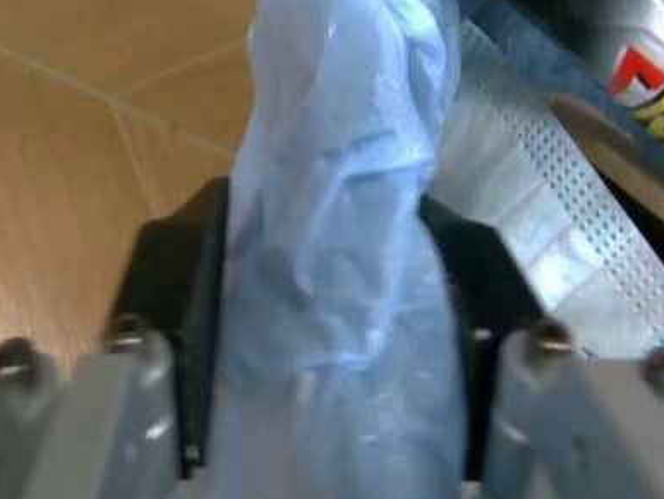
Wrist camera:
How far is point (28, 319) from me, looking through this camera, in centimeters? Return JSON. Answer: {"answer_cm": 28.0}
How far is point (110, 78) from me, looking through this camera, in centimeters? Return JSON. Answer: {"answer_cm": 33.5}
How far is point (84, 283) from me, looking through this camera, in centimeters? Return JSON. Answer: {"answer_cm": 29.6}
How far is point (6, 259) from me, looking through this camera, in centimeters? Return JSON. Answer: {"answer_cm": 28.4}
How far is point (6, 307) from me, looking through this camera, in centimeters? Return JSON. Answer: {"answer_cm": 27.8}
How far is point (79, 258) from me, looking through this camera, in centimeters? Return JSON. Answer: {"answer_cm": 29.9}
